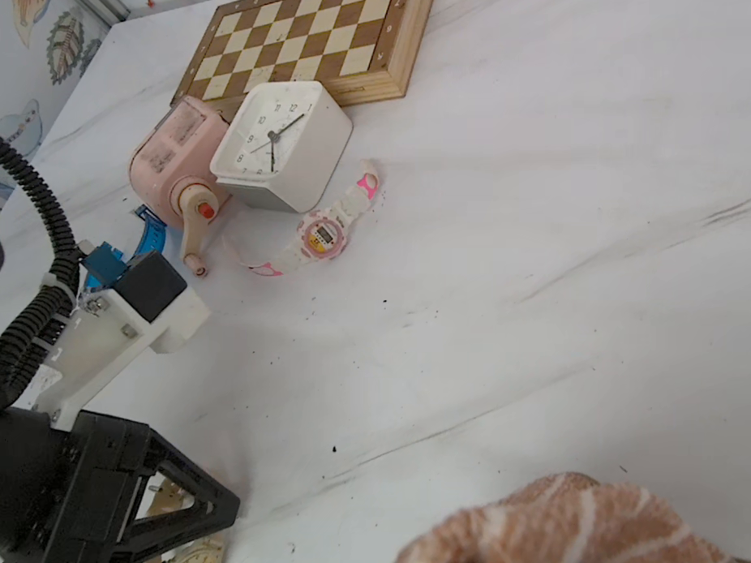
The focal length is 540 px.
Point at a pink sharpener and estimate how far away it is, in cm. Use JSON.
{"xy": [172, 179], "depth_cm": 41.6}
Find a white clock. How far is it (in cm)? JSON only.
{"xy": [285, 139], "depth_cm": 40.0}
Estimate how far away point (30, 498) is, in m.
0.23
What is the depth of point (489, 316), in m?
0.31
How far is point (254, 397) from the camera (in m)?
0.36
